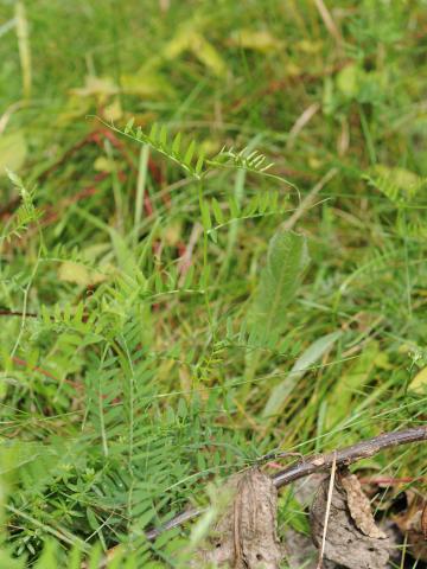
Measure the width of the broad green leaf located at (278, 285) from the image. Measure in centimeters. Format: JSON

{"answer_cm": 2.5}

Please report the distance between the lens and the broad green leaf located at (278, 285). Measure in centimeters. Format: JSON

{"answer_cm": 78.0}

